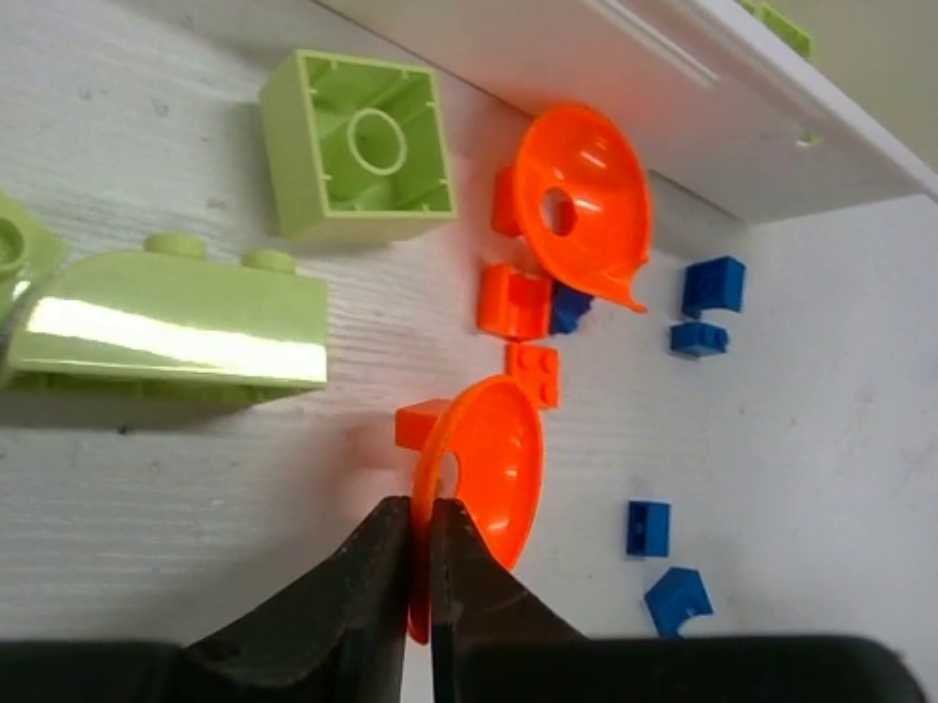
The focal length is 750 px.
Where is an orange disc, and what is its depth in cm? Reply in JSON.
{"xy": [580, 175], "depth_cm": 19.4}
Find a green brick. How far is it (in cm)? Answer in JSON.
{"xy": [356, 151], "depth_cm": 14.2}
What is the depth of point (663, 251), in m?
0.232
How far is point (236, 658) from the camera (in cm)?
7.1
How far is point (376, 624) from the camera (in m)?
0.096
